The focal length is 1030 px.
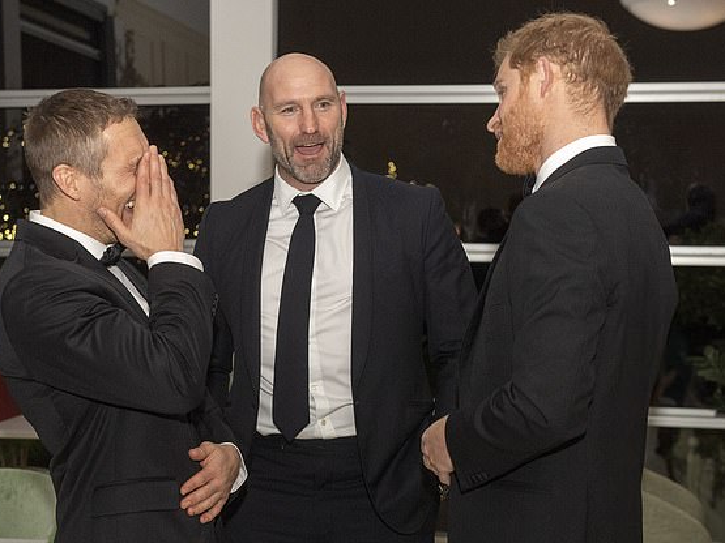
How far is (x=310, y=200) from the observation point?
256 cm

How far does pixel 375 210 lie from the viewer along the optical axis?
2.56 metres

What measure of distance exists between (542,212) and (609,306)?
20cm

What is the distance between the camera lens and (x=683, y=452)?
3.93 meters

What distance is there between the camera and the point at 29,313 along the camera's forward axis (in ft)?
5.47

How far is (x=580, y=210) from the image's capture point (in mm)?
1755

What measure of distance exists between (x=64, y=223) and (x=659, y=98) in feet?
8.62

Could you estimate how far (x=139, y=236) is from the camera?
1.83 metres

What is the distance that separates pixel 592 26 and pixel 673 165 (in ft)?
6.81

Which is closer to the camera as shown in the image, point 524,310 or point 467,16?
point 524,310

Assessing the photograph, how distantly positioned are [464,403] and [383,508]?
56cm

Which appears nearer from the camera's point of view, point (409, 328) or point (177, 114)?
point (409, 328)

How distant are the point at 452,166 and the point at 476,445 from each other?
2.21m

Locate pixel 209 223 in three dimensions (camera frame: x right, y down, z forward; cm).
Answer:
(-40, -13, 269)

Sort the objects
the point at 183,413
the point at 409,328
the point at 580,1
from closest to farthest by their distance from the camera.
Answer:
the point at 183,413 < the point at 409,328 < the point at 580,1

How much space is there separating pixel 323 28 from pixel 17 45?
4.46ft

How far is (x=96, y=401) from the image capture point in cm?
177

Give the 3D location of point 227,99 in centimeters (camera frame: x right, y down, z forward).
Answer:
(-51, -65, 390)

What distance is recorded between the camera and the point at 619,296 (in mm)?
1772

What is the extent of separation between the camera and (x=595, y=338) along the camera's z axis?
1731 millimetres

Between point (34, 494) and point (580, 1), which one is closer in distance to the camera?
point (34, 494)

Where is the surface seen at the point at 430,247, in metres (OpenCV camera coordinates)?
(0.17, -0.06, 2.52)

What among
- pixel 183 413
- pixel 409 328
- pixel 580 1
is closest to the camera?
pixel 183 413
